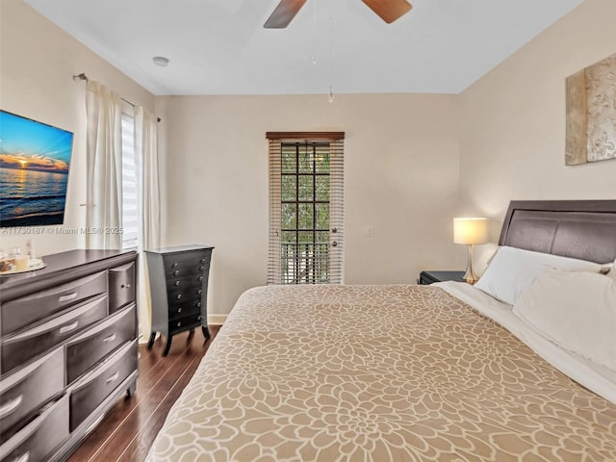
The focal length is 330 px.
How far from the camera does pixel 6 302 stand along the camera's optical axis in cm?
137

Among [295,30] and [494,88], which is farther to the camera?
[494,88]

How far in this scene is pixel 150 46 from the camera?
2615 millimetres

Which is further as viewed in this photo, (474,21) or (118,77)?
(118,77)

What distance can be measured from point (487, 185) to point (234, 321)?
2657 millimetres

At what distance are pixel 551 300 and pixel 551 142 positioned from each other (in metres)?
1.34

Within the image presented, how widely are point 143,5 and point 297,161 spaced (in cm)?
206

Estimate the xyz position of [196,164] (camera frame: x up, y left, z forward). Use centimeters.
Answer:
(76, 126, 378)

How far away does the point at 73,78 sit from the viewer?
7.97 ft

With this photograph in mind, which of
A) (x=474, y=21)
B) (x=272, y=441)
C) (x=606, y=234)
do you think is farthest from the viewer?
(x=474, y=21)

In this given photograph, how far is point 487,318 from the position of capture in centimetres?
170

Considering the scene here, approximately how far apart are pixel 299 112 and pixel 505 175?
7.10 feet

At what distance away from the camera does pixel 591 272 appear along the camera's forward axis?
5.25 ft

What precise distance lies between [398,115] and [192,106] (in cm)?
232

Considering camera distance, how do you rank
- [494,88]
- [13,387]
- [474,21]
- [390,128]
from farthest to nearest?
[390,128] → [494,88] → [474,21] → [13,387]

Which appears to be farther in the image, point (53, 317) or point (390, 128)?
point (390, 128)

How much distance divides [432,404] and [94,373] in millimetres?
1857

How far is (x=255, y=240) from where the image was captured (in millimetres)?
3816

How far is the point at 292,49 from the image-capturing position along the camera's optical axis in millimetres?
2666

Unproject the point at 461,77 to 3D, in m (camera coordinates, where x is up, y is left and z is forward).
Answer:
(1.49, -1.49, 3.24)

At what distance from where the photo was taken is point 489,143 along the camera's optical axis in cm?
309

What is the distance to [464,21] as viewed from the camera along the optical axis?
7.45 ft

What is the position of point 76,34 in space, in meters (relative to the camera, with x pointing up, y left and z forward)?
(1.41, 1.66, 2.40)
